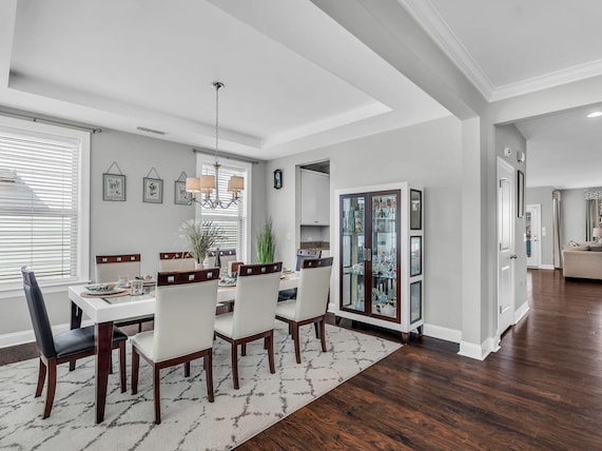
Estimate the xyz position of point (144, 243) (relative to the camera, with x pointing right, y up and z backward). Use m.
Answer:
(-2.11, -0.25, -4.42)

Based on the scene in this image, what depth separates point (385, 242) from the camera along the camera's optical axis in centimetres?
393

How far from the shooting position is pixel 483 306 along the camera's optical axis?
10.7 ft

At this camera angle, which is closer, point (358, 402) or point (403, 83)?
point (358, 402)

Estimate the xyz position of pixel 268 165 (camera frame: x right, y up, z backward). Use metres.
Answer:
(-0.59, 1.07, -5.91)

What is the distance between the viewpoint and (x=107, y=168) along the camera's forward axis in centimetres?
409

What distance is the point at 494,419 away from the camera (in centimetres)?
220

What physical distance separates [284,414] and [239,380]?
0.62 metres

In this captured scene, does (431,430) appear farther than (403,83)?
No

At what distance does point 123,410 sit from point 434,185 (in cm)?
361

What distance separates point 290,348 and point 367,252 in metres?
1.44

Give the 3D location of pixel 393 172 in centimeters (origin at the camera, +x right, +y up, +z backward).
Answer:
(117, 67, -418)

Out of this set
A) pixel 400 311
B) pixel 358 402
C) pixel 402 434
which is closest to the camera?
pixel 402 434

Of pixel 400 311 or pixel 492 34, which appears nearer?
pixel 492 34

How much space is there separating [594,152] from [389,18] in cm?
606

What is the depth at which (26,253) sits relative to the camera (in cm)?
357

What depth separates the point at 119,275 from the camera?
3.45 m

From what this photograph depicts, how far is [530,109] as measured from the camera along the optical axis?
3015 mm

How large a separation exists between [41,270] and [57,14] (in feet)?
9.04

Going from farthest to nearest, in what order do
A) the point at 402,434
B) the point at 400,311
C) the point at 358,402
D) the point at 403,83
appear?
1. the point at 400,311
2. the point at 403,83
3. the point at 358,402
4. the point at 402,434

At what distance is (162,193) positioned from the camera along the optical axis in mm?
4585

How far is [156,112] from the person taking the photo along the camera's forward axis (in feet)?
12.9

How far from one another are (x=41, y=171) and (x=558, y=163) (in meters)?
8.65
